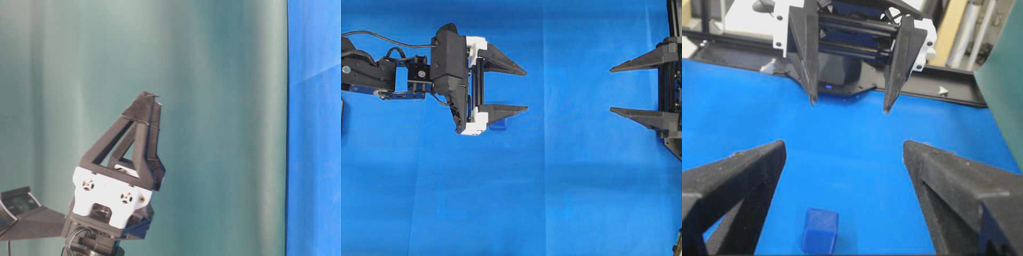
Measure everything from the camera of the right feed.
Ranking point (691, 166) and the cube at (820, 231) by depth, the farther comes out as point (691, 166).
The extra depth of point (957, 111) over point (839, 230) is 31.9 cm.
The straight-line distance between point (839, 230) and point (691, 166) is 23.3 cm.
Depth-wise, point (702, 30) exceeds point (917, 122) by 13.8 cm.
The image puts point (764, 135) at a depth of 62.5 cm.
In this image, the depth of point (864, 157) is roughly 62.6 cm.
The distance of the cube at (820, 231) from point (702, 30) is about 66.2 cm.
